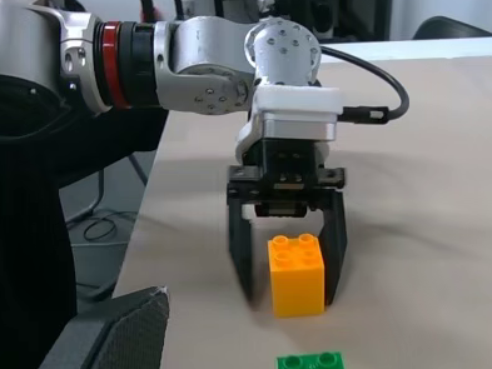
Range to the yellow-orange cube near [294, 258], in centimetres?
27.7 cm
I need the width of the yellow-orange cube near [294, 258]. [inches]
1.2 in
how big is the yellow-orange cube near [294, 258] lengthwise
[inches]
1.8 in
